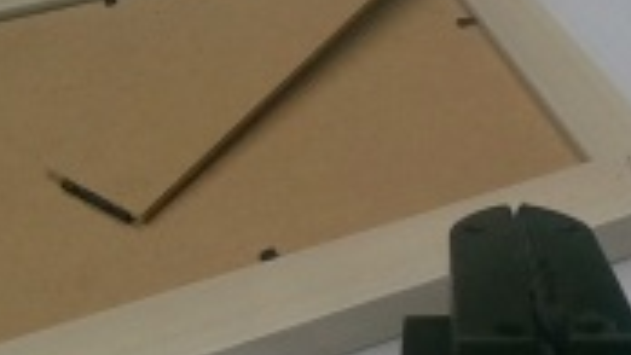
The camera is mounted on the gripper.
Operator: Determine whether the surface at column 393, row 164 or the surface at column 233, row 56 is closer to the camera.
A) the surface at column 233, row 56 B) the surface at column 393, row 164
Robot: B) the surface at column 393, row 164
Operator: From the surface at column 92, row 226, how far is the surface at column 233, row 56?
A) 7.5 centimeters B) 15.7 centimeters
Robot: A) 7.5 centimeters
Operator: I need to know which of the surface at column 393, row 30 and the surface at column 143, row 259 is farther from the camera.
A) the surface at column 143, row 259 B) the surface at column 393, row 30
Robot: B) the surface at column 393, row 30
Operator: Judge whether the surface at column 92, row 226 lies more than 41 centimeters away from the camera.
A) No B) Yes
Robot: A) No
